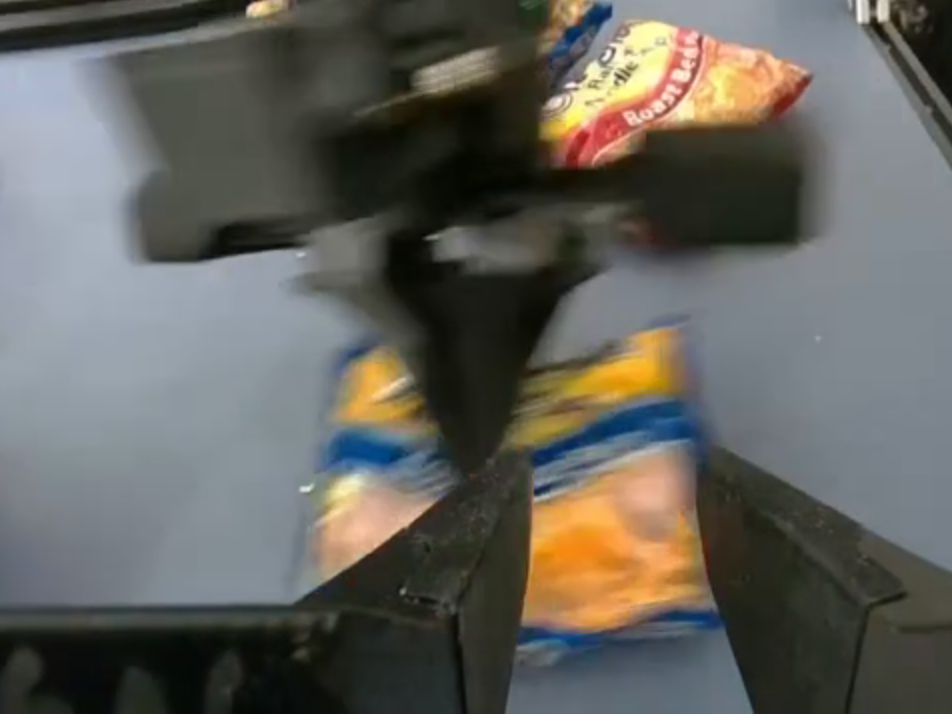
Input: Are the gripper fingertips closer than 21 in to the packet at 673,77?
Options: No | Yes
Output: Yes
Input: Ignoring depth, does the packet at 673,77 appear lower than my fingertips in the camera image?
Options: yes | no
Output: no
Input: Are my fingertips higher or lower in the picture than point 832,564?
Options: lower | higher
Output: higher
